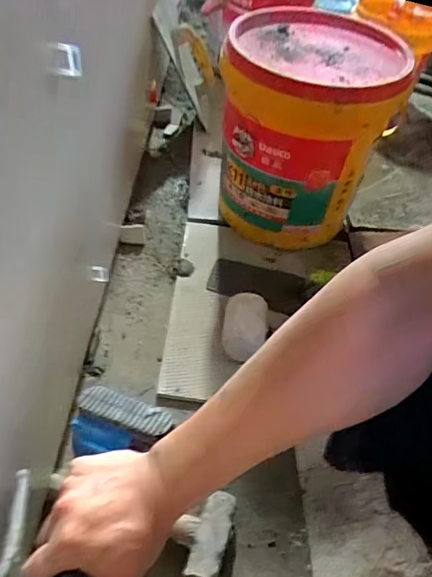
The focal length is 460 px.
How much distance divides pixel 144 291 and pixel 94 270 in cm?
14.7

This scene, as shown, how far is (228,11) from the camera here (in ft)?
3.954

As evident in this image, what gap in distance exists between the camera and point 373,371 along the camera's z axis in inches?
12.42

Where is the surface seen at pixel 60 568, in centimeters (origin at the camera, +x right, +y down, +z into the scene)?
(-10.8, 19.5, 32.2)

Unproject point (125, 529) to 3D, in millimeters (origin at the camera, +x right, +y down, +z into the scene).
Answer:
(-65, 173, 332)

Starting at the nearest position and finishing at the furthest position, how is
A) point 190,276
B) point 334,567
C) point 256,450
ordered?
point 256,450 → point 334,567 → point 190,276

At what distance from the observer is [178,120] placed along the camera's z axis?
1.273 metres

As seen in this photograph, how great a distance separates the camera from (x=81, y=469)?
1.207 ft

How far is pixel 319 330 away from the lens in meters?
0.316

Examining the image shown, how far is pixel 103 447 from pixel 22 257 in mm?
361

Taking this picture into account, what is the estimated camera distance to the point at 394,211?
1.051 meters

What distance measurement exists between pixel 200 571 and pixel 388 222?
2.596ft

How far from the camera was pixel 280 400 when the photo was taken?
333mm

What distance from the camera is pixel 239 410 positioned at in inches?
13.57

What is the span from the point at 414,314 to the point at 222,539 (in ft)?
1.298

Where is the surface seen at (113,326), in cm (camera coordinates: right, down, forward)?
(-17.2, 6.4, 78.0)

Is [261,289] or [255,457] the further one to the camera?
[261,289]

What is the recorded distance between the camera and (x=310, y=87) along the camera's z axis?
27.06 inches

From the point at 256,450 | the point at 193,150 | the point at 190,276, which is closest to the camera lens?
the point at 256,450

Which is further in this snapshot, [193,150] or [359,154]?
[193,150]

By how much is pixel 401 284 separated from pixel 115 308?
1.925 ft

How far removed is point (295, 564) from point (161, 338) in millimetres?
385

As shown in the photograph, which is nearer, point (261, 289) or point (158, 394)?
point (158, 394)
